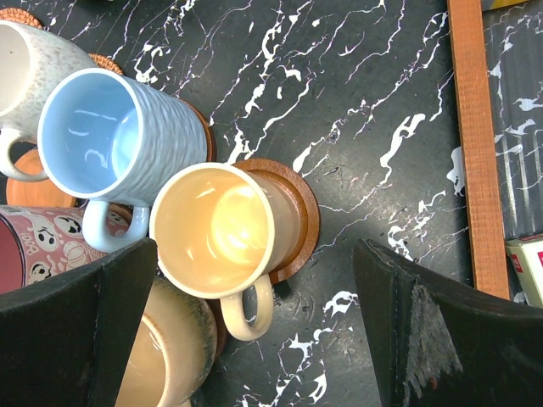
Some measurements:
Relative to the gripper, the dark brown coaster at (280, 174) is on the right.
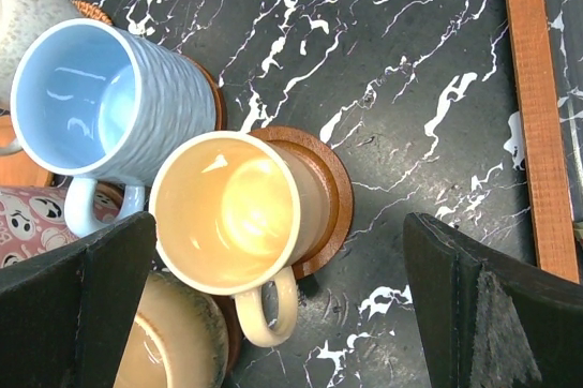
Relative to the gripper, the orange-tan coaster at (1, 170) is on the left.
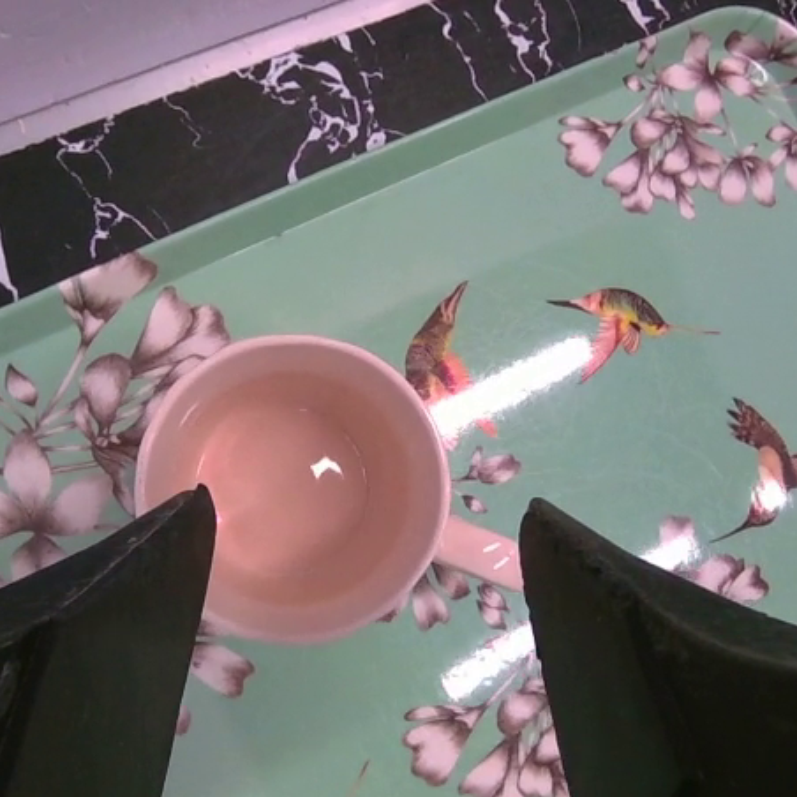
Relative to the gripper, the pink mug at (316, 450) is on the left.
